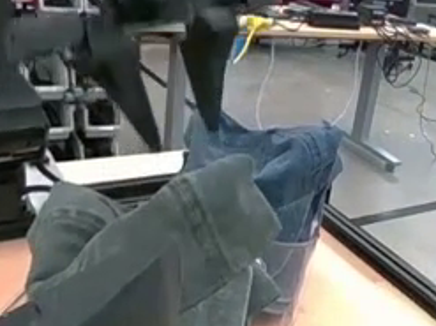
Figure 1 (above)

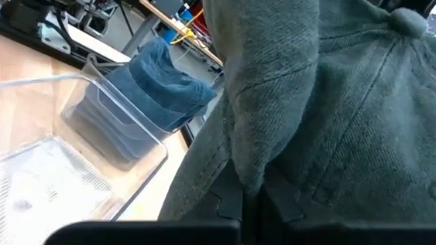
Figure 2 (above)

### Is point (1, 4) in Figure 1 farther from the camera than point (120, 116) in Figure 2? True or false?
true

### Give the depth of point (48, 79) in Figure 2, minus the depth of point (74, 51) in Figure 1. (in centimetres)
6.2 cm

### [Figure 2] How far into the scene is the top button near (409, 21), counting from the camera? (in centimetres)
13.4 cm

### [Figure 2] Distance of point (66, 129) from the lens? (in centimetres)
38.0 cm

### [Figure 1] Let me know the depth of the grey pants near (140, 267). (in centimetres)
8.9 cm

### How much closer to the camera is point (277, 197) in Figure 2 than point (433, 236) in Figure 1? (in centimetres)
236.3 cm

